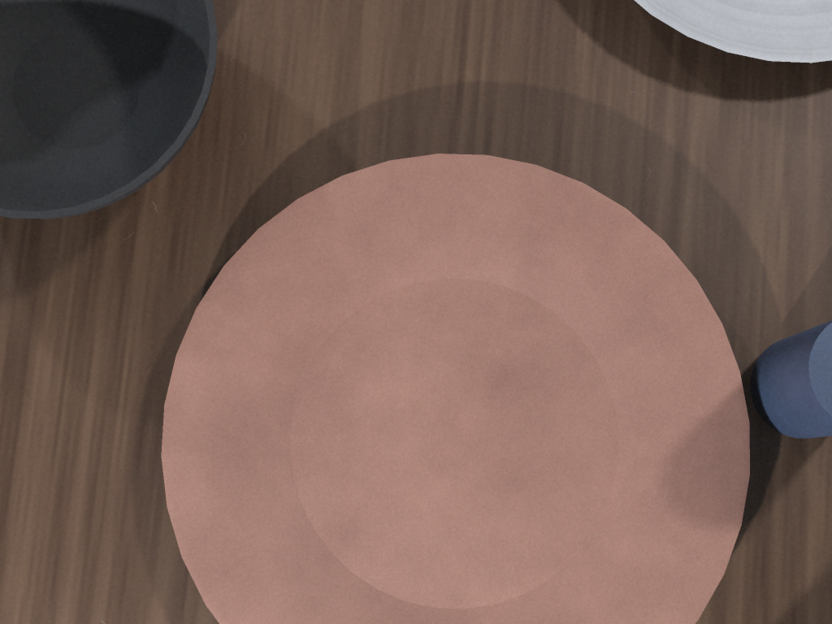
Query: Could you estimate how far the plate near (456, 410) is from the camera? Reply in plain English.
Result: Approximately 50.2 cm.
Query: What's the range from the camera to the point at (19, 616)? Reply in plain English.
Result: It's about 49.4 cm away.
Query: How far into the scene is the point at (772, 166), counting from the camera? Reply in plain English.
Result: Approximately 52.1 cm.
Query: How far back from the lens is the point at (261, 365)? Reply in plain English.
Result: Its depth is about 49.9 cm.
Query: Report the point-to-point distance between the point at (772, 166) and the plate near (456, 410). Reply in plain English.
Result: About 17.8 cm.
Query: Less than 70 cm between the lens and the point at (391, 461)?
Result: Yes
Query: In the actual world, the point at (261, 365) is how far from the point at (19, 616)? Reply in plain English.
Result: ~14.7 cm
